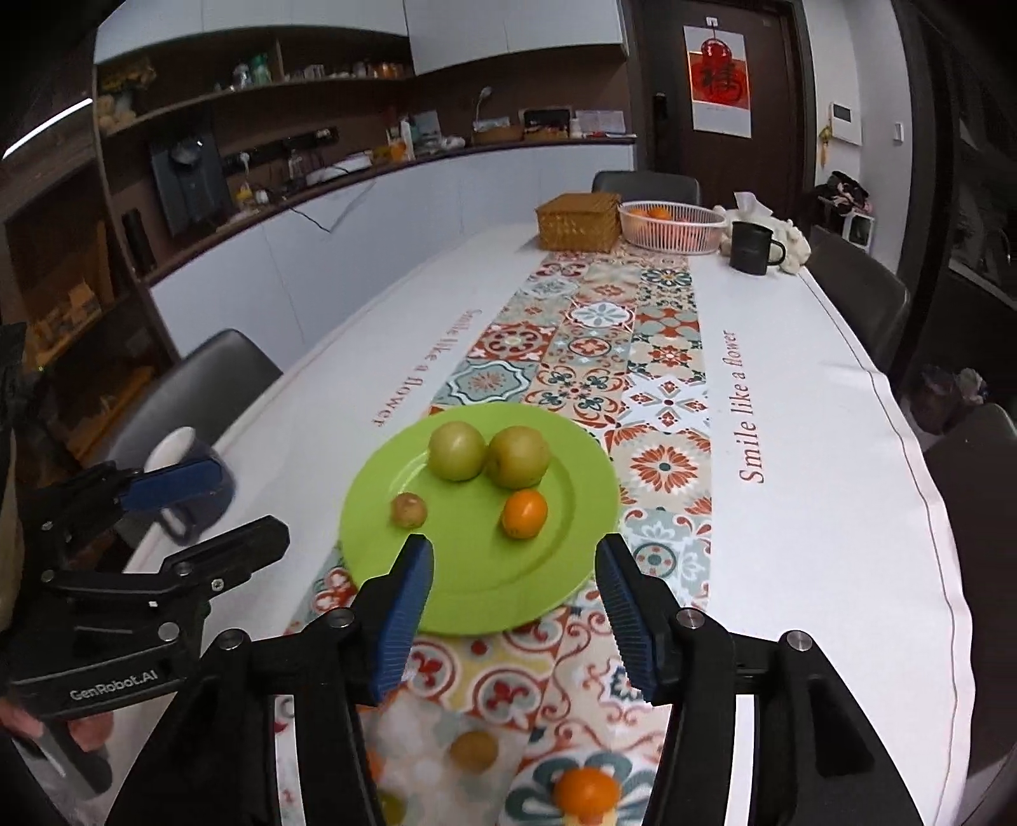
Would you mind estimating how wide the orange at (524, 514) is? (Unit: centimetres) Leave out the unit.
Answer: 3.1
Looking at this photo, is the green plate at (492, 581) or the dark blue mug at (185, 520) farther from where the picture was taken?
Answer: dark blue mug
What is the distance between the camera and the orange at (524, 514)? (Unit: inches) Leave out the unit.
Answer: 10.3
